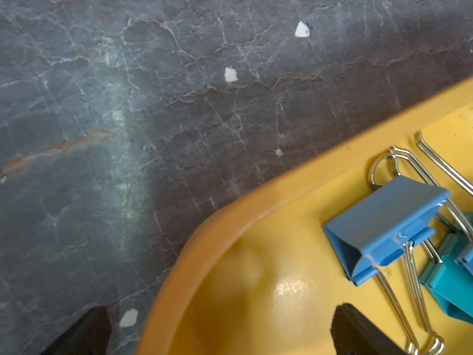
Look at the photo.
hand-cam up/down offset from the gripper's centerline to the blue clip at (368,233): 16 millimetres up.
the blue clip at (368,233) sideways distance from gripper: 67 millimetres right.
the blue clip at (368,233) distance along gripper axis: 27 millimetres.
